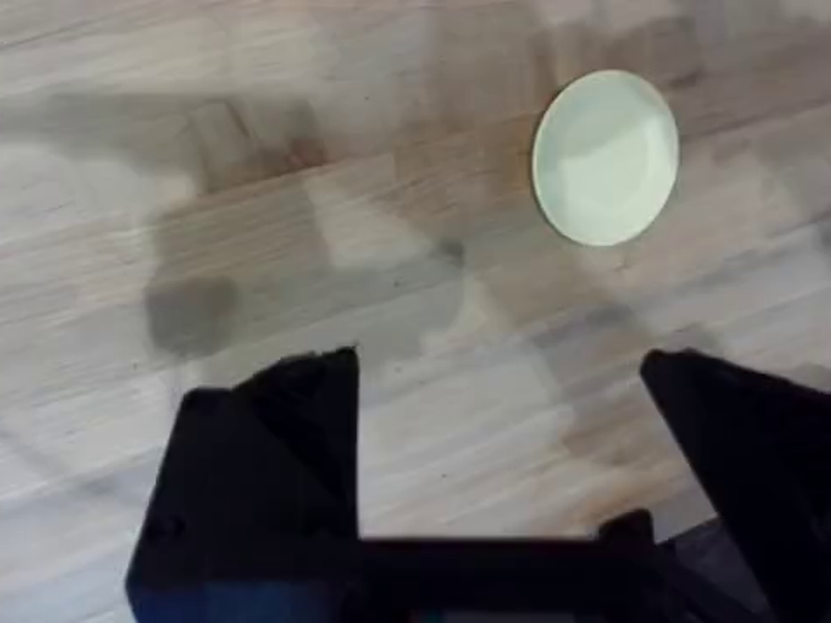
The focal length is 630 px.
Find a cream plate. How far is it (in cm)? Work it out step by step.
Position in the image: (608, 135)
Opposite edges: (605, 71), (605, 244)
Size in the image = 244 − 71 = 173 px
Real size ≈ 11.3 cm
Distance = focal length × real size ÷ size in the image = 630 × 11.3 ÷ 173 = 41.2 cm
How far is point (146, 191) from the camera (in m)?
0.349
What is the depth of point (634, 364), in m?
0.474
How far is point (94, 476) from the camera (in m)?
0.371
